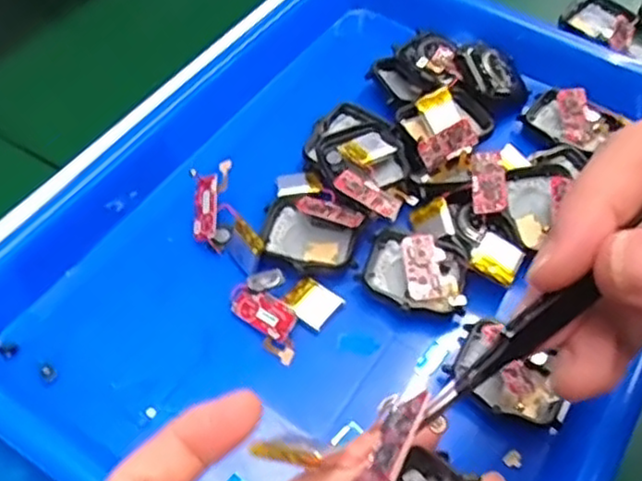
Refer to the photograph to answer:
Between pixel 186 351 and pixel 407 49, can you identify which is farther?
pixel 407 49

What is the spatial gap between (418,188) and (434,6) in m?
0.147

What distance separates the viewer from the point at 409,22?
0.425 meters

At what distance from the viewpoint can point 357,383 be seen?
28.8cm

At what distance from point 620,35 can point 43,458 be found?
38.4 centimetres

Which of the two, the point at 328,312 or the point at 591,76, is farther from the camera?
the point at 591,76

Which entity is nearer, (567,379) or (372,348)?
(567,379)

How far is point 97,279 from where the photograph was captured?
31.4 cm

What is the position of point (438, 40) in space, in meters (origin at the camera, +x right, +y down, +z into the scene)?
(0.064, -0.110, 0.379)

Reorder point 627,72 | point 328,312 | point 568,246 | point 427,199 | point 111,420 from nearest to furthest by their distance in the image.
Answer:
1. point 568,246
2. point 111,420
3. point 328,312
4. point 427,199
5. point 627,72

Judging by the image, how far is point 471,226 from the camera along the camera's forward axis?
32.3cm

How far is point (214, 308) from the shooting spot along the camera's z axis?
0.990ft

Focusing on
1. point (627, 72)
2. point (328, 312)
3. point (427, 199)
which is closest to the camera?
point (328, 312)

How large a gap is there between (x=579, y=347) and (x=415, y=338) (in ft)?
0.408

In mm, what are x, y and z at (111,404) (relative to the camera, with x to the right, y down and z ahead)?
(-83, 65, 274)

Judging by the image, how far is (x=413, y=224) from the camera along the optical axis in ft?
1.082

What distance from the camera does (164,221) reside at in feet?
1.082

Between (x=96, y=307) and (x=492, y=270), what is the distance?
17.4 cm

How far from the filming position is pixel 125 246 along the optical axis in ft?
1.064

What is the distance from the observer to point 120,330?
298 millimetres

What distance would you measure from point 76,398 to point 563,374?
190 millimetres

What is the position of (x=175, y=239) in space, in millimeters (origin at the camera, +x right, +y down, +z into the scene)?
(-68, 0, 324)

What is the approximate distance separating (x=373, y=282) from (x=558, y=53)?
0.631ft
